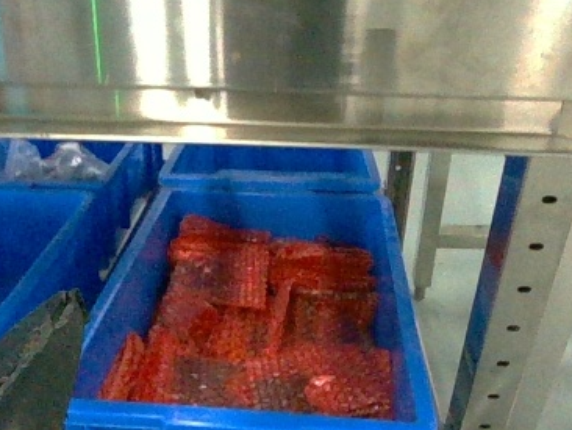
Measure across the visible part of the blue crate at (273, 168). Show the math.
Real size ≈ 34.5 cm
Endpoints: (165, 166), (377, 170)
Size in pixels = √((377 - 165)² + (170 - 166)²) = 212 px
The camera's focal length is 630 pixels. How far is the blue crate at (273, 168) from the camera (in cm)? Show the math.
Distance from the camera = focal length × real size / size in pixels = 630 × 34.5 / 212 = 102.5 cm
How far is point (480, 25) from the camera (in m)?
0.30
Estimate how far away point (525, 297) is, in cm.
56.8
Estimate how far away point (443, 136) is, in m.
0.33
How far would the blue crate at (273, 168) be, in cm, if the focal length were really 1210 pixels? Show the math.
Distance from the camera = focal length × real size / size in pixels = 1210 × 34.5 / 212 = 196.9 cm
